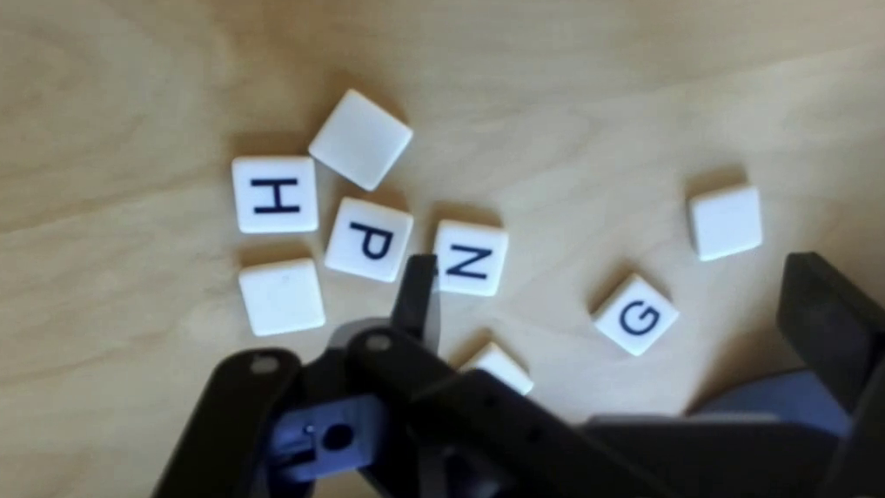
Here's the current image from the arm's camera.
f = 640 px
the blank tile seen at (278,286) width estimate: 1.9 cm
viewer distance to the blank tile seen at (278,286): 16.4 cm
